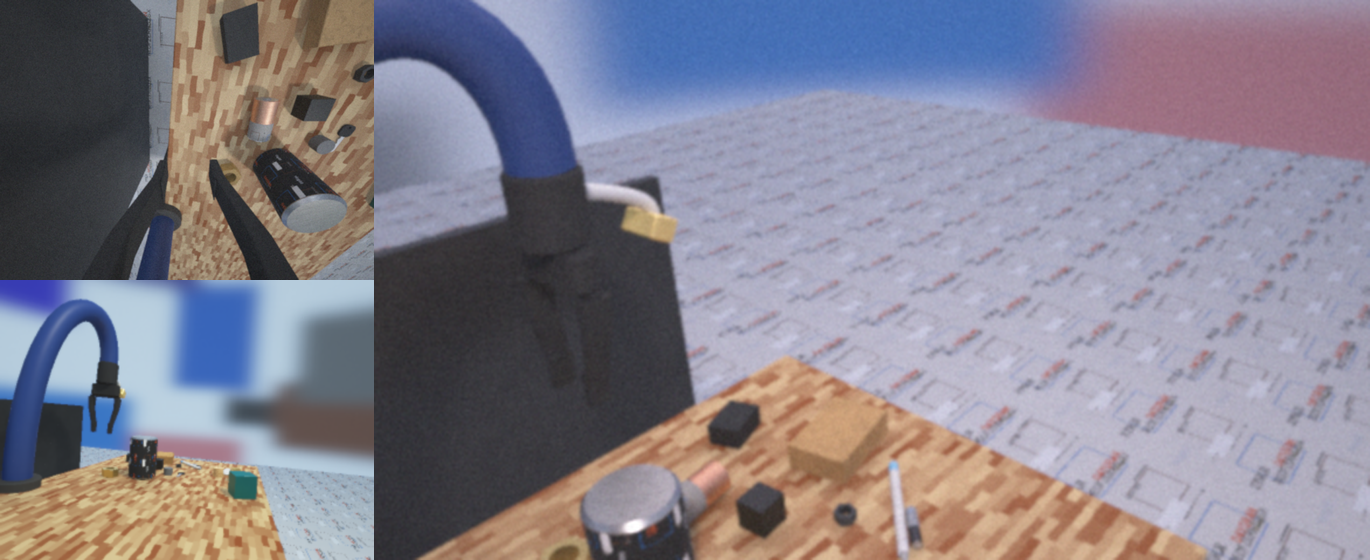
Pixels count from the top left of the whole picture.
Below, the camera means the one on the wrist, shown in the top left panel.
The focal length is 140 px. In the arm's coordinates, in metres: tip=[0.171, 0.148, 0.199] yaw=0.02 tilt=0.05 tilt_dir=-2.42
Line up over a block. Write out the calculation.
Block: at (240, 33)
Where the gripper would land: (190, 128)
Error right in the image ~ 0.058 m
Error up in the image ~ 0.129 m
Image right, in the arm's axes = (cos(yaw), sin(yaw)) = (cos(0.02), sin(0.02)) = (1.000, 0.020)
Image up, in the arm's axes = (-sin(yaw), cos(yaw)) = (-0.020, 1.000)
Move = error right * image right + error up * image up = 0.058 * (1.000, 0.020) + 0.129 * (-0.020, 1.000) = (0.055, 0.130) m
New position = tip + move = (0.171, 0.148) + (0.055, 0.130) = (0.226, 0.278) m
Length of the move = sqrt(0.055**2 + 0.130**2) = 0.141 m
Lined up to begin with (within 0.02 m)? 0.141 >= 0.02, so no
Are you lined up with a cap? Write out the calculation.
Cap: at (321, 144)
Where the gripper would land: (190, 128)
Error right in the image ~ 0.211 m
Error up in the image ~ -0.018 m
Image right, in the arm's axes = (cos(yaw), sin(yaw)) = (cos(0.02), sin(0.02)) = (1.000, 0.020)
Image up, in the arm's axes = (-sin(yaw), cos(yaw)) = (-0.020, 1.000)
Move = error right * image right + error up * image up = 0.211 * (1.000, 0.020) + (-0.018) * (-0.020, 1.000) = (0.211, -0.014) m
New position = tip + move = (0.171, 0.148) + (0.211, -0.014) = (0.382, 0.134) m
Length of the move = sqrt(0.211**2 + (-0.014)**2) = 0.211 m
Lined up (within 0.02 m)? 0.211 >= 0.02, so no
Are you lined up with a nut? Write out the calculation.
Nut: at (232, 170)
Where the gripper would land: (190, 128)
Error right in the image ~ 0.078 m
Error up in the image ~ -0.073 m
Image right, in the arm's axes = (cos(yaw), sin(yaw)) = (cos(0.02), sin(0.02)) = (1.000, 0.020)
Image up, in the arm's axes = (-sin(yaw), cos(yaw)) = (-0.020, 1.000)
Move = error right * image right + error up * image up = 0.078 * (1.000, 0.020) + (-0.073) * (-0.020, 1.000) = (0.079, -0.071) m
New position = tip + move = (0.171, 0.148) + (0.079, -0.071) = (0.250, 0.077) m
Length of the move = sqrt(0.079**2 + (-0.071)**2) = 0.106 m
Lined up (within 0.02 m)? 0.106 >= 0.02, so no
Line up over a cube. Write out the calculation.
Cube: at (313, 107)
Where the gripper would land: (190, 128)
Error right in the image ~ 0.165 m
Error up in the image ~ 0.045 m
Image right, in the arm's axes = (cos(yaw), sin(yaw)) = (cos(0.02), sin(0.02)) = (1.000, 0.020)
Image up, in the arm's axes = (-sin(yaw), cos(yaw)) = (-0.020, 1.000)
Move = error right * image right + error up * image up = 0.165 * (1.000, 0.020) + 0.045 * (-0.020, 1.000) = (0.164, 0.048) m
New position = tip + move = (0.171, 0.148) + (0.164, 0.048) = (0.335, 0.196) m
Length of the move = sqrt(0.164**2 + 0.048**2) = 0.171 m
Lined up to begin with (within 0.02 m)? 0.171 >= 0.02, so no
